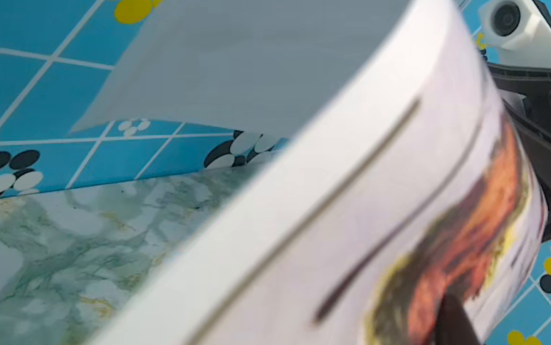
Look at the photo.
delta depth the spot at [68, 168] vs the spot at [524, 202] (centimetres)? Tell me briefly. About 49.1 centimeters.
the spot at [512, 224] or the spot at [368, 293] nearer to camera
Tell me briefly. The spot at [368, 293] is in front.
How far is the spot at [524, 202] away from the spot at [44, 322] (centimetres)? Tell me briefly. About 49.4 centimeters, straight-line.
